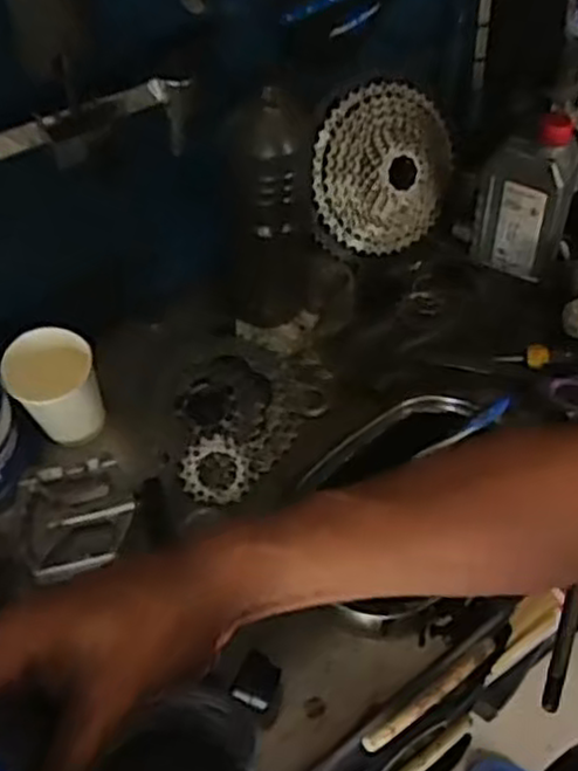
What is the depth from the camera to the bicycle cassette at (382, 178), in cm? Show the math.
Opposite edges: (382, 78), (382, 257)
Real span parallel to the image plane ≈ 17.7 cm
Span in the image = 257 − 78 = 179 px
Focal length ≈ 830 px
Depth = focal length × real span / span in the image = 830 × 17.7 / 179 = 82.1 cm
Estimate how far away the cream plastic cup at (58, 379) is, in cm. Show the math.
Opposite edges: (56, 326), (56, 443)
Real span parallel to the image plane ≈ 9.7 cm
Span in the image = 443 − 326 = 117 px
Depth = focal length × real span / span in the image = 830 × 9.7 / 117 = 68.8 cm
